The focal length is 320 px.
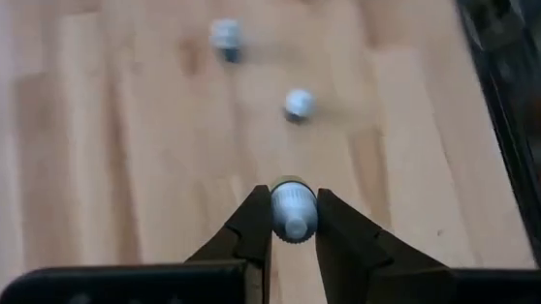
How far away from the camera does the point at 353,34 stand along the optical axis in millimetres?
277

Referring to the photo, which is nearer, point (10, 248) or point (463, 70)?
point (10, 248)

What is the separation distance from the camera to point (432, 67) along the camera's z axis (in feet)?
0.899

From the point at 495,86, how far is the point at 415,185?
4.56 inches

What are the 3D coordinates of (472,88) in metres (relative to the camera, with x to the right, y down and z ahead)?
(0.178, -0.056, 0.272)

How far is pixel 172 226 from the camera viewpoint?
0.813 feet

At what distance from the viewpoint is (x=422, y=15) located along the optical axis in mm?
282

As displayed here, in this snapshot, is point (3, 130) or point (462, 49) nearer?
point (3, 130)

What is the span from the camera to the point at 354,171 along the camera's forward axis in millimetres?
258

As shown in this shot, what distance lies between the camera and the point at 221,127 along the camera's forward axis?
26.1 centimetres

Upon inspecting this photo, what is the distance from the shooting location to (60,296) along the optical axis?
36mm

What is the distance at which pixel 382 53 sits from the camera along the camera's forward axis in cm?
27.5

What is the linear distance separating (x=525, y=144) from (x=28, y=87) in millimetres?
422

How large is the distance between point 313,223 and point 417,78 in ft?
0.752

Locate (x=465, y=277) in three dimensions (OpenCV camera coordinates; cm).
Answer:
(2.2, 1.4, 3.5)

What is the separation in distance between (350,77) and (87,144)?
226mm

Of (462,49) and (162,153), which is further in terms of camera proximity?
(462,49)

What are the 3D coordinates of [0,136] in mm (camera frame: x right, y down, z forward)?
(-220, -12, 254)

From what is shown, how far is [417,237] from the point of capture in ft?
0.820

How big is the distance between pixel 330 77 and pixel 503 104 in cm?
15.2

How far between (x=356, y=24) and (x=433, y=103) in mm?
97
